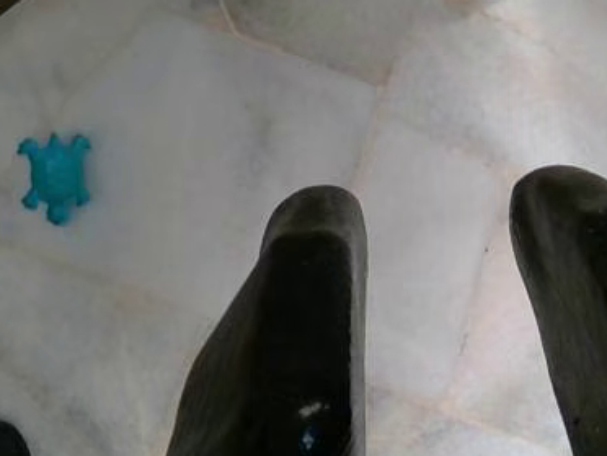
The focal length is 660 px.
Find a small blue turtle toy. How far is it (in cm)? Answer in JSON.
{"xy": [54, 175], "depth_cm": 65.4}
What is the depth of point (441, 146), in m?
0.687
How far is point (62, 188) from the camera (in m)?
0.654
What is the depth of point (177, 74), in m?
0.691
